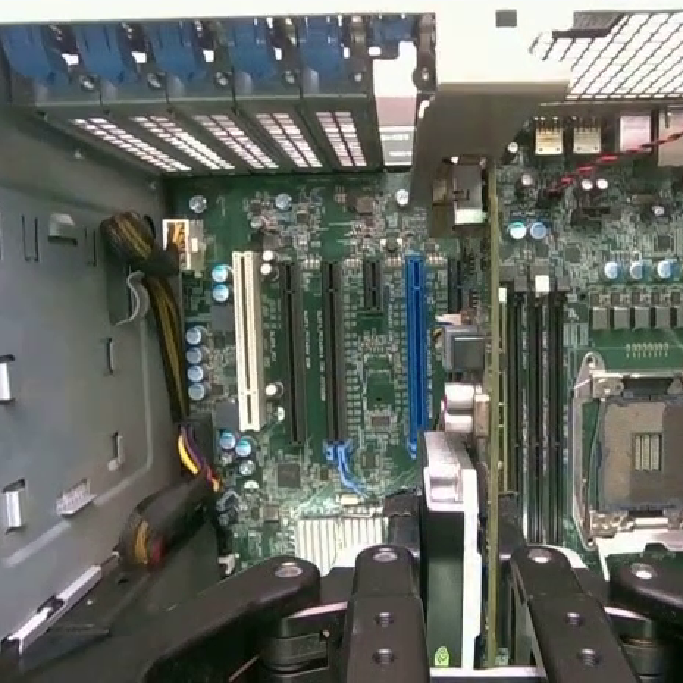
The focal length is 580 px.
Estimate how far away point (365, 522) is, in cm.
29.2
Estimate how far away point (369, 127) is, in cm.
20.9
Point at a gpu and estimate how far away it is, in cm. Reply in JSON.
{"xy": [457, 464], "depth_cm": 13.7}
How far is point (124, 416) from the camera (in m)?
0.241
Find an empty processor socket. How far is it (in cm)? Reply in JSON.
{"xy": [645, 448], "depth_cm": 29.4}
